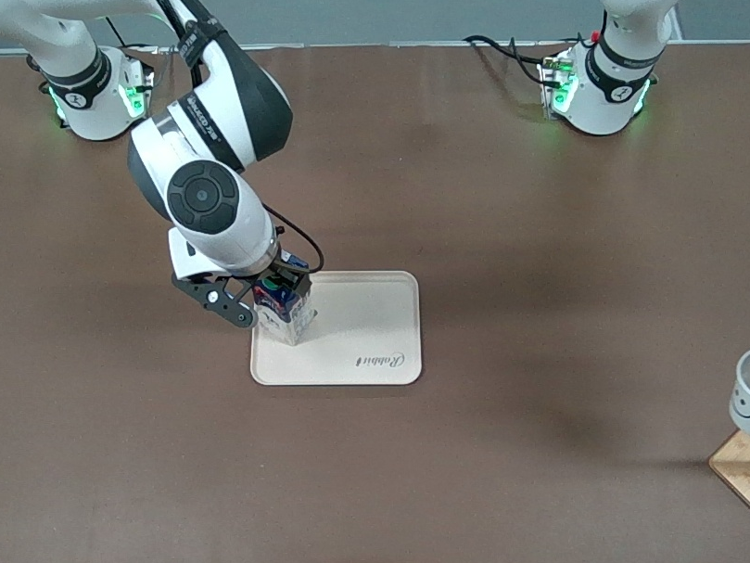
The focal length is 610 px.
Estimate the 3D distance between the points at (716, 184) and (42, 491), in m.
1.39
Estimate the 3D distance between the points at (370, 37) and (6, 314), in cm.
182.7
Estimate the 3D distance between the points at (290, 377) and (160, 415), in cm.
23.8
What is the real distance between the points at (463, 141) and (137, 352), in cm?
77.5
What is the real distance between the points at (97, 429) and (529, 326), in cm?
79.5
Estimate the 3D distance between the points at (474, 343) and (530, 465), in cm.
23.1
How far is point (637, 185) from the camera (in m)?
1.22
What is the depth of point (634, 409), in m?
1.07
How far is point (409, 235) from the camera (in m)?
1.19
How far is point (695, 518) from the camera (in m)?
1.00
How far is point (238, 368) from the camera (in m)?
1.11
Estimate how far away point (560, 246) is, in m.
1.17
